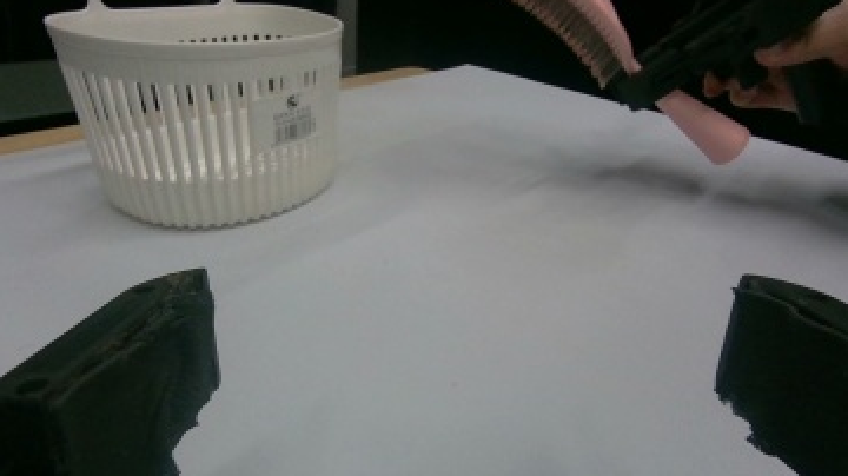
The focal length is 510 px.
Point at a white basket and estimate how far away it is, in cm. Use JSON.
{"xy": [201, 83], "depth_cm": 24.5}
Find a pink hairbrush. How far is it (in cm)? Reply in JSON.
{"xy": [601, 38], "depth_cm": 33.7}
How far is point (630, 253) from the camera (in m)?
0.316
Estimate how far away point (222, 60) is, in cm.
24.3
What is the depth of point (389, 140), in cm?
44.9
